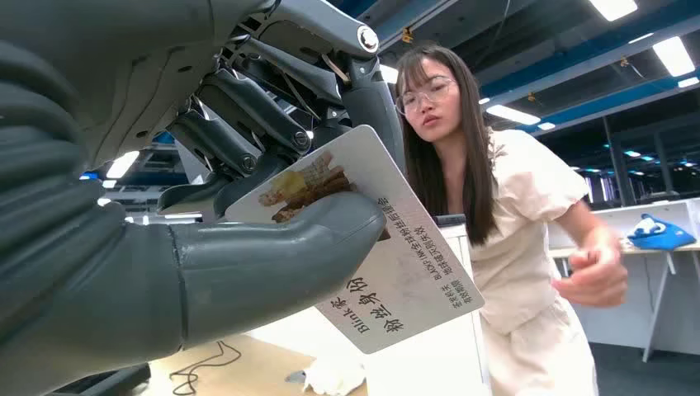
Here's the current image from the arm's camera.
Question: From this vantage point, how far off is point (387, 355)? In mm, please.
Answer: 377 mm

